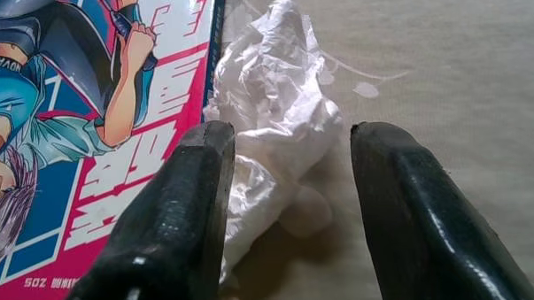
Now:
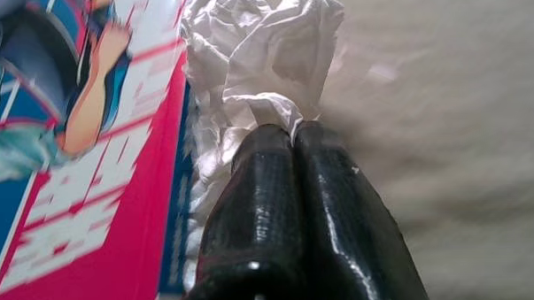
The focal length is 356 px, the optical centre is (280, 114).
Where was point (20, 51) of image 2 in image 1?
[58, 46]
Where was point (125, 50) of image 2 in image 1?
[150, 52]
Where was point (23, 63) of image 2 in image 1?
[61, 58]
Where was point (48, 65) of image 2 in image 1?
[83, 61]
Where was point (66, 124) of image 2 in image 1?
[104, 118]
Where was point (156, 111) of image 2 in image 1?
[180, 112]
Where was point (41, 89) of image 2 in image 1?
[79, 84]
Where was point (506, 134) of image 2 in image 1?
[459, 149]
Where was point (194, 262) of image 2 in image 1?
hidden
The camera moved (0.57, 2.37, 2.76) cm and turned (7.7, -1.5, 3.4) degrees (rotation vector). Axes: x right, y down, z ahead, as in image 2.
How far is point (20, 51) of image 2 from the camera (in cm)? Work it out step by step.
Same point in image 1: (58, 46)
Lens distortion: small
Without the rotation = (58, 46) rotated by (-7.7, 1.5, -3.4) degrees = (72, 108)
Disparity in y = 108 - 51 = 57 px
Pixels from centre = 108 - 114 = -6 px
Depth = (focal length · move down - pixels from centre · move ahead) / disparity = (356 · 2.37 - (-6) · 2.76) / 57 = (843.72 - (-16.56)) / 57 = 860.28 / 57 = 15.1 cm
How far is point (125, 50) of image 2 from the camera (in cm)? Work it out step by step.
Same point in image 1: (150, 52)
Lens distortion: small
Without the rotation = (150, 52) rotated by (-7.7, 1.5, -3.4) degrees = (160, 108)
Disparity in y = 108 - 50 = 58 px
Pixels from centre = 108 - 114 = -6 px
Depth = (focal length · move down - pixels from centre · move ahead) / disparity = (356 · 2.37 - (-6) · 2.76) / 58 = (843.72 - (-16.56)) / 58 = 860.28 / 58 = 14.8 cm
